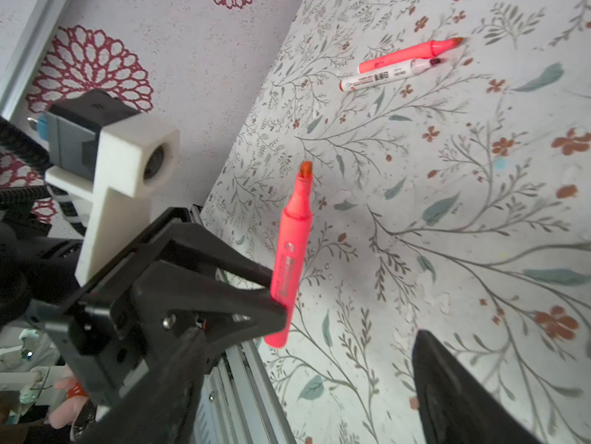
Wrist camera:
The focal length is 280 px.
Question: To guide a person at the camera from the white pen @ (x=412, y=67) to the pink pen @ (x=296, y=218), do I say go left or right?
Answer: left

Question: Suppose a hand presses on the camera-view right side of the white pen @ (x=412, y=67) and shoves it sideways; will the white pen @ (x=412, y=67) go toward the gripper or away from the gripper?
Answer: toward the gripper

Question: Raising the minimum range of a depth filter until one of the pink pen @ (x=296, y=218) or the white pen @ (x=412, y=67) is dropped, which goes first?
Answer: the pink pen

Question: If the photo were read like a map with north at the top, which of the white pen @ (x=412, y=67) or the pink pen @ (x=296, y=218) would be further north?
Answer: the white pen

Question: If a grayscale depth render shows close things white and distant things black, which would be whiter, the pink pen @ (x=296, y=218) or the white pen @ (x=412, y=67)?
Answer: the pink pen

